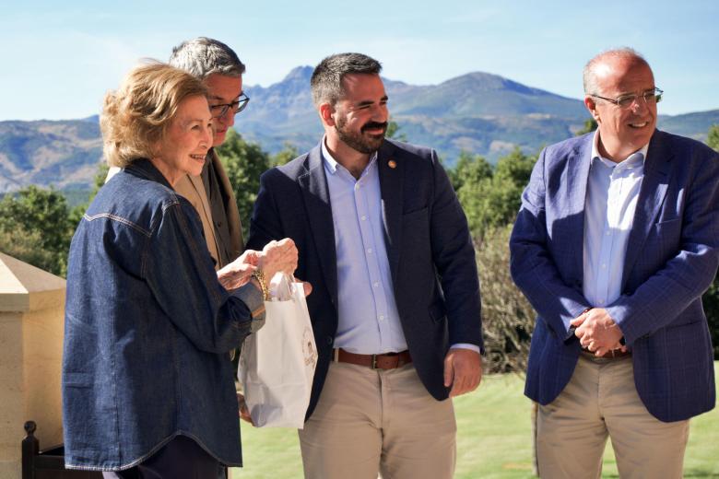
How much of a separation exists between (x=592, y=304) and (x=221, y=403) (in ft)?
6.43

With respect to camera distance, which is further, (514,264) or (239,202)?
(239,202)

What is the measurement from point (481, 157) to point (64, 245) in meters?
33.4

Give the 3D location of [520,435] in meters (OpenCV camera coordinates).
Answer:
(3.74, 4.55, 20.33)

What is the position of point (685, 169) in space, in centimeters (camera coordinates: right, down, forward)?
(155, -34, 417)

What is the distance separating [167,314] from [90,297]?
0.26 metres

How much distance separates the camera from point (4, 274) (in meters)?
4.21

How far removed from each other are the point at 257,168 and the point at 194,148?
163 ft

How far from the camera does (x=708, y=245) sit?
13.5ft

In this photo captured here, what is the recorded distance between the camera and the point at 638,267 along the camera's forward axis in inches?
163

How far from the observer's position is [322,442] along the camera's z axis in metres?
4.18

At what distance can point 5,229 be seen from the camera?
51.5 metres

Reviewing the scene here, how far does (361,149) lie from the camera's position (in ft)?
13.8

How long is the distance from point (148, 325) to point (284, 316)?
709 mm

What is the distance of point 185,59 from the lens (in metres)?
4.15

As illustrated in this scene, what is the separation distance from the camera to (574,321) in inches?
161

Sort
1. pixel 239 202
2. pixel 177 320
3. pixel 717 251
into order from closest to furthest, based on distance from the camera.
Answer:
pixel 177 320 < pixel 717 251 < pixel 239 202

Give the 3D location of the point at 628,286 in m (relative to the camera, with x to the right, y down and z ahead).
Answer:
(1.28, 0.23, 4.17)

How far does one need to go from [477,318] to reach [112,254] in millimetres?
1893

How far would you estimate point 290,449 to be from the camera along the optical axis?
64.5ft

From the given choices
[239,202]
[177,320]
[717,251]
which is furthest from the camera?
[239,202]

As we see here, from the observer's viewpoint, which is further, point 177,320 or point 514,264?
point 514,264
